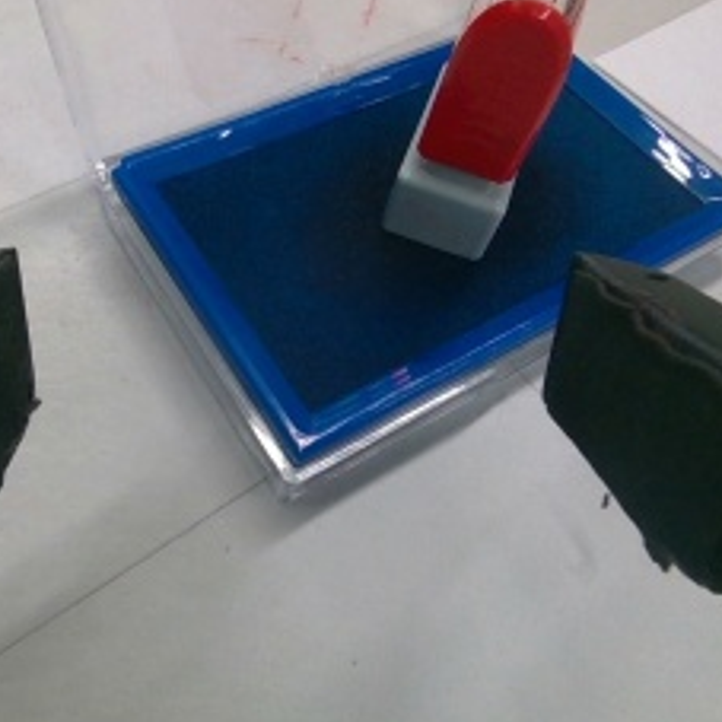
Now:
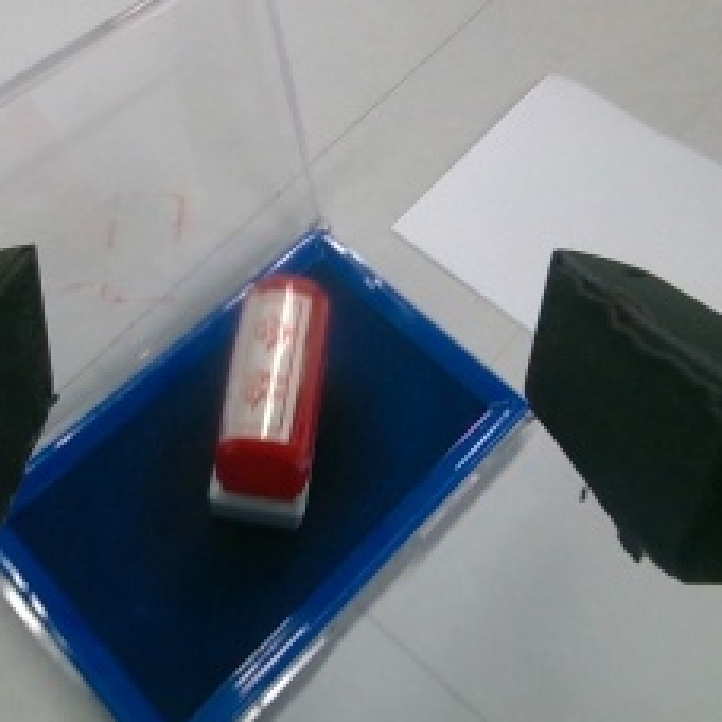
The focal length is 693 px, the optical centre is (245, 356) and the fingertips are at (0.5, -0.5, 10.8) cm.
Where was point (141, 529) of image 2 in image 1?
[299, 223]
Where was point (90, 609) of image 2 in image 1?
[232, 278]
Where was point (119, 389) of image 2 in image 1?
[295, 100]
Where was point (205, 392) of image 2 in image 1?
[386, 127]
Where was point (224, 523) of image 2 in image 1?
[395, 237]
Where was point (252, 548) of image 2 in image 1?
[423, 266]
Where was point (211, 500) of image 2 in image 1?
[398, 188]
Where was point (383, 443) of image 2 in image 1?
[580, 210]
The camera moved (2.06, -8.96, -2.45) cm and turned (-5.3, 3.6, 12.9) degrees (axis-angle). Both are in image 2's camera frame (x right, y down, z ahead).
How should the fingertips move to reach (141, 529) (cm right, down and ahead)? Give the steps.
Same point in image 1: (299, 223)
Lens distortion: small
Corrected for the turn = (299, 223) rotated by (5.3, -3.6, -12.9) degrees = (217, 152)
Shift in y = 152 − 529 = -377 px
Pixels from centre = 152 − 356 = -204 px
Depth = (focal length × move down − pixels from centre × move ahead) ÷ shift = (693 × (-8.96) − (-204) × (-2.45)) ÷ (-377) = (-6209.28 − 499.8) ÷ (-377) = -6709.08 ÷ (-377) = 17.8 cm
Right of the camera = (x − centre x) × depth ÷ focal length = (141 − 245) × 17.8 ÷ 693 = -2.7 cm
Down from the camera = (y − centre y) × depth ÷ focal length = (529 − 356) × 17.8 ÷ 693 = 4.4 cm
From the fingertips = (right, down, depth) − fingertips = (-2.7, 4.4, 17.8) − (0.5, -0.5, 10.8) = (-3.2, 4.9, 7.0) cm
Between the fingers? no
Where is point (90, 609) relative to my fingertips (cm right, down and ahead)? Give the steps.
Same point in image 1: (232, 278)
Lens distortion: small
Corrected for the turn = (232, 278) rotated by (5.3, -3.6, -12.9) degrees = (163, 222)
Shift in y = 222 − 609 = -387 px
Pixels from centre = 222 − 356 = -134 px
Depth = (focal length × move down − pixels from centre × move ahead) ÷ shift = (693 × (-8.96) − (-134) × (-2.45)) ÷ (-387) = (-6209.28 − 328.3) ÷ (-387) = -6537.58 ÷ (-387) = 16.9 cm
Right of the camera = (x − centre x) × depth ÷ focal length = (90 − 245) × 16.9 ÷ 693 = -3.8 cm
Down from the camera = (y − centre y) × depth ÷ focal length = (609 − 356) × 16.9 ÷ 693 = 6.2 cm
From the fingertips = (right, down, depth) − fingertips = (-3.8, 6.2, 16.9) − (0.5, -0.5, 10.8) = (-4.3, 6.7, 6.1) cm
Between the fingers? no
